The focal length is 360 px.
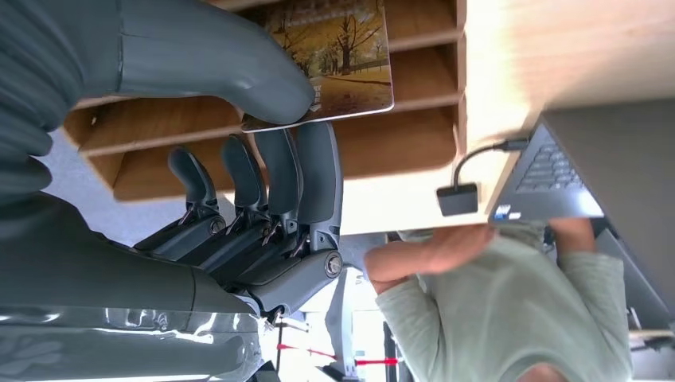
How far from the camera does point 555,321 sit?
2.055 ft

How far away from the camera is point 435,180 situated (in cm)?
41.8

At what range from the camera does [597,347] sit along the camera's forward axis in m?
0.605

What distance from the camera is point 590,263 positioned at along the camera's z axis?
2.184 feet

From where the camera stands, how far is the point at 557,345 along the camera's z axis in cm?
60.4

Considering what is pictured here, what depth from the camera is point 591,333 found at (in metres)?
0.614

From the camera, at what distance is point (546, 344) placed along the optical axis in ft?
1.991

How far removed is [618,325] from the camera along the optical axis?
24.53 inches

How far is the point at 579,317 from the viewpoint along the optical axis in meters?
0.628
